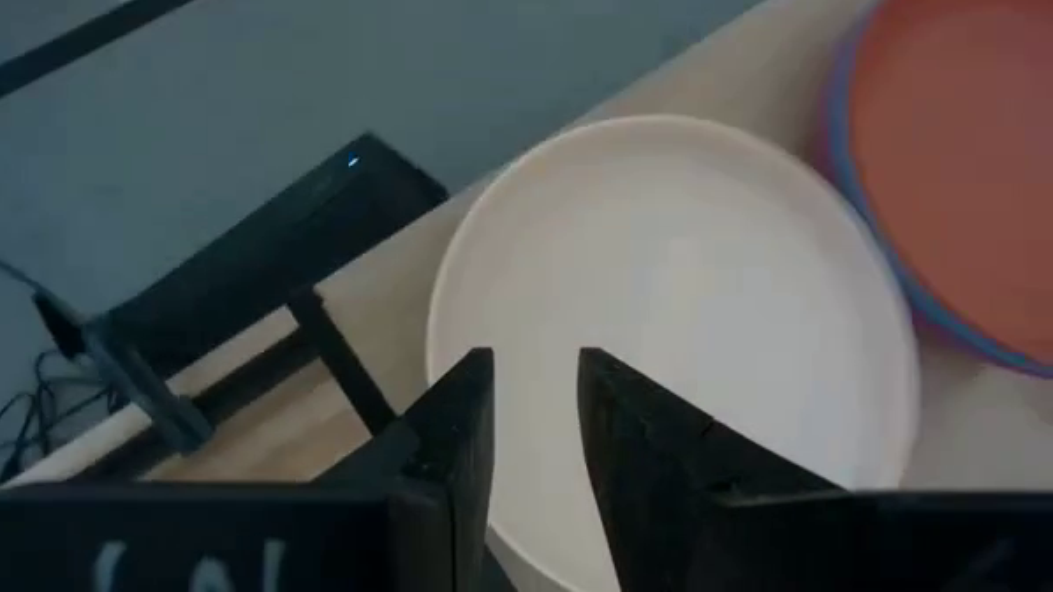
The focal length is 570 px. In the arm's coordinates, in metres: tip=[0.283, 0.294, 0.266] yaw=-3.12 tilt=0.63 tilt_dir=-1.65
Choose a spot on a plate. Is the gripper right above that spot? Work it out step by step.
Plate: at (659, 245)
Going straight down, the gripper lands at: (503, 410)
Gap right in the image ~ 0.064 m
Gap up in the image ~ 0.067 m
Image right, in the arm's axes = (cos(yaw), sin(yaw)) = (cos(-3.12), sin(-3.12)) = (-1.000, -0.022)
Image up, in the arm's axes = (-sin(yaw), cos(yaw)) = (0.022, -1.000)
Move = gap right * image right + gap up * image up = 0.064 * (-1.000, -0.022) + 0.067 * (0.022, -1.000) = (-0.063, -0.068) m
Target = tip + move = (0.283, 0.294) + (-0.063, -0.068) = (0.220, 0.226) m
Distance to move = sqrt((-0.063)**2 + (-0.068)**2) = 0.093 m
Lined up (within 0.02 m)? 0.093 >= 0.02, so no
